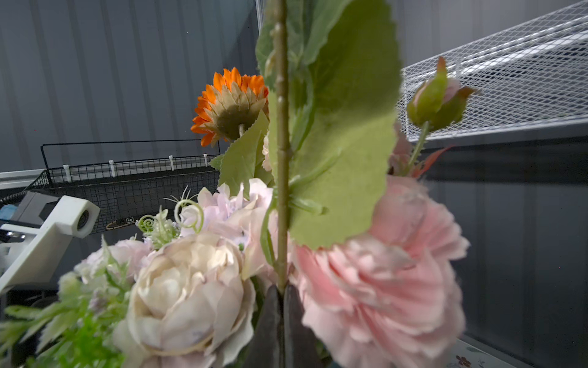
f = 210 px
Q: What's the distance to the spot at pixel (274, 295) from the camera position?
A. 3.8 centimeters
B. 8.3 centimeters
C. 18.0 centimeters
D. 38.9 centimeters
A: B.
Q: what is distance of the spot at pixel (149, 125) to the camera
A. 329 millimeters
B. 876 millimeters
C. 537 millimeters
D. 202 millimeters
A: C.
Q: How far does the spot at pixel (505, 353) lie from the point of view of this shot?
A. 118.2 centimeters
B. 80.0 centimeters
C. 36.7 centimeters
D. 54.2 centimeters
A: C.
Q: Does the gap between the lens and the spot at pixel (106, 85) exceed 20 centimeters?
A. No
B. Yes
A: B.
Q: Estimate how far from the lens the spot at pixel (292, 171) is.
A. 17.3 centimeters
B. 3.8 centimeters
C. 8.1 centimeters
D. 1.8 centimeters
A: C.
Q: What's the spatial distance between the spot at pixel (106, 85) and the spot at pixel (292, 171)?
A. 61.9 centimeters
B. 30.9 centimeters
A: A.
